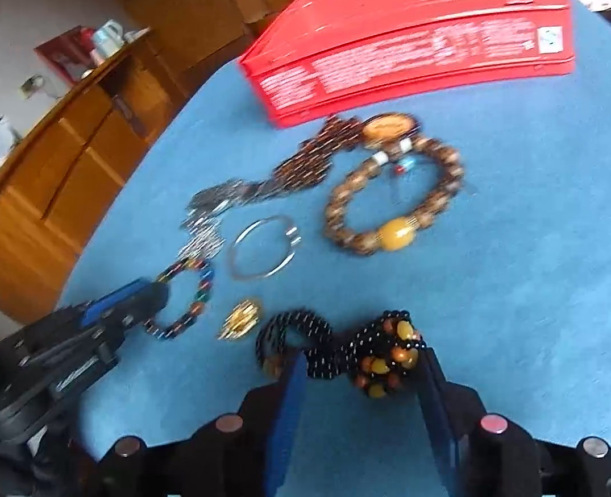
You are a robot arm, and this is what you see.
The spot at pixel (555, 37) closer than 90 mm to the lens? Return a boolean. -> false
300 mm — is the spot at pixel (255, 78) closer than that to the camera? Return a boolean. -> true
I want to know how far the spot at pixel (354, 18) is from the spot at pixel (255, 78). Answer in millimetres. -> Looks like 229 mm.
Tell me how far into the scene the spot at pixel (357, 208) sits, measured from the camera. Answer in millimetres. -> 184 mm, roughly.
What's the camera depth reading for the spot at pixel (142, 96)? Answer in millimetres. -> Maybe 1745 mm.
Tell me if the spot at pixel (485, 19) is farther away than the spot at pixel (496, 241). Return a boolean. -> true
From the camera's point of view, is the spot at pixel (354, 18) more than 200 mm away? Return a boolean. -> true
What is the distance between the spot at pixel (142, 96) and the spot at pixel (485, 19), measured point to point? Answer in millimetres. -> The distance is about 2047 mm.
